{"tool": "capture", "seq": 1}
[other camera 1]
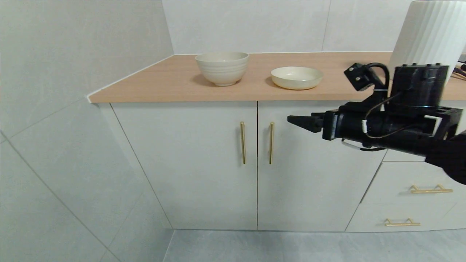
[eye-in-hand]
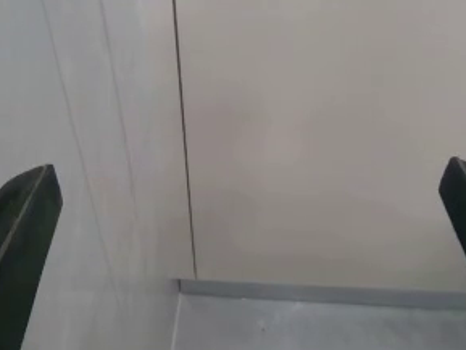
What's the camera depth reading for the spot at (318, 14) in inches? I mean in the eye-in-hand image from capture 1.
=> About 18.6 inches.
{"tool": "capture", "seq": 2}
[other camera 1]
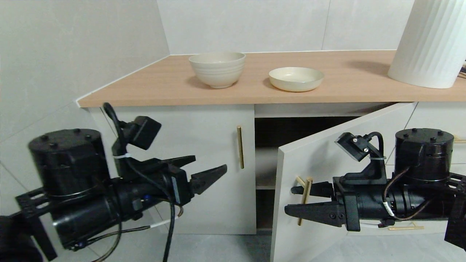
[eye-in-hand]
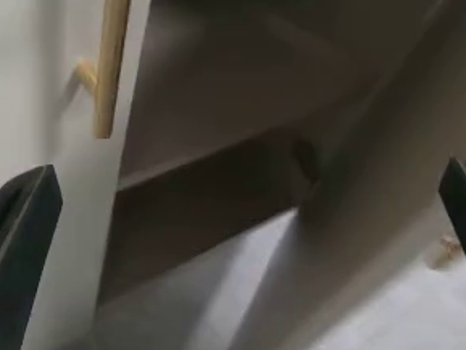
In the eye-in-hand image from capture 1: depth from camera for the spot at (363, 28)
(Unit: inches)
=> About 18.9 inches.
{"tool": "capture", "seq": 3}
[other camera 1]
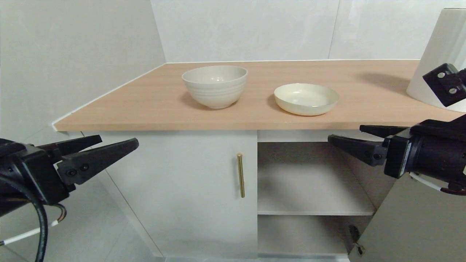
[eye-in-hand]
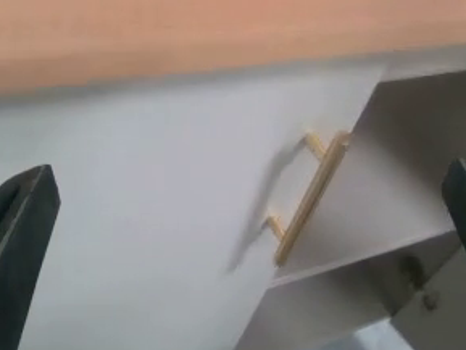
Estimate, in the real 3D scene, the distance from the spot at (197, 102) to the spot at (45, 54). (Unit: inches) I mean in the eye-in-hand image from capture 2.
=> About 10.1 inches.
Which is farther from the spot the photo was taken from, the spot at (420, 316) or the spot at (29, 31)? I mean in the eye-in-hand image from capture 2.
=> The spot at (420, 316).
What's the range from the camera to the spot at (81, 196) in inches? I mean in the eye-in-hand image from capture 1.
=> About 13.1 inches.
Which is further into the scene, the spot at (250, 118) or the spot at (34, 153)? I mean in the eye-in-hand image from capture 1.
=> The spot at (250, 118).
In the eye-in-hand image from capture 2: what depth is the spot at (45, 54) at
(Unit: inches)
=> About 10.9 inches.
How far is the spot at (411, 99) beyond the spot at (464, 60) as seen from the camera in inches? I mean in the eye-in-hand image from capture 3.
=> About 17.4 inches.
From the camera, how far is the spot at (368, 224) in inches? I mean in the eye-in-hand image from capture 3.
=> About 25.9 inches.
